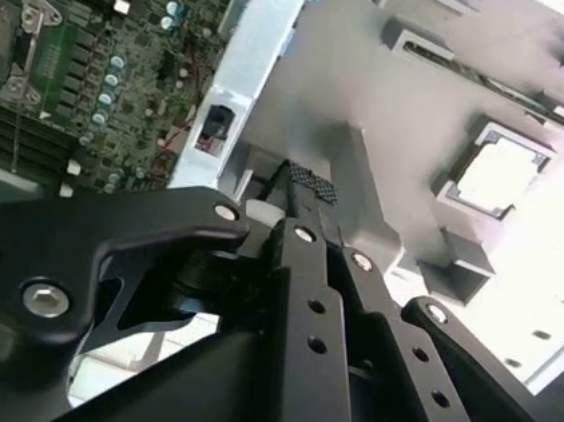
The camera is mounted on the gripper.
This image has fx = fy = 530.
(1) How far is the cpu located at x=500, y=176 from where the picture was taken?
Solution: 14.5 in.
(2) Checking: how far is the surface at x=548, y=139 from my camera right now?
Solution: 14.5 in.
(3) How far does the camera sit from the surface at x=173, y=12?
Solution: 12.3 in.
(4) What is the distance between the camera and the surface at x=182, y=43?
Solution: 12.9 in.
(5) Identify the one closer to the camera: the surface at x=74, y=4 or the surface at x=439, y=140.
Solution: The surface at x=74, y=4.
(6) Depth check: is the surface at x=511, y=343 in front of the surface at x=206, y=301 from the camera's point of view? Write 1 for yes and 0 for no.
Solution: 0
(7) Between the cpu located at x=500, y=176 and the surface at x=511, y=343, how far is it?
Solution: 7.4 in.
